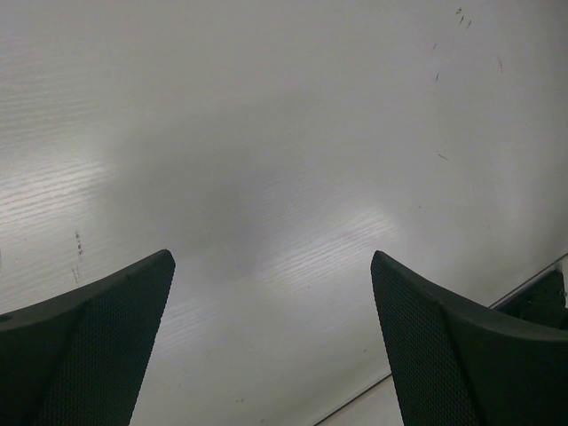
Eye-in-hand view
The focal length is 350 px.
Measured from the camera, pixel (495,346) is six centimetres away.
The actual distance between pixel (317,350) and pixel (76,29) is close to thirty-eight centimetres.
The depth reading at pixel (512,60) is forty-eight centimetres.
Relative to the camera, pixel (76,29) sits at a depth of twenty-seven centimetres.
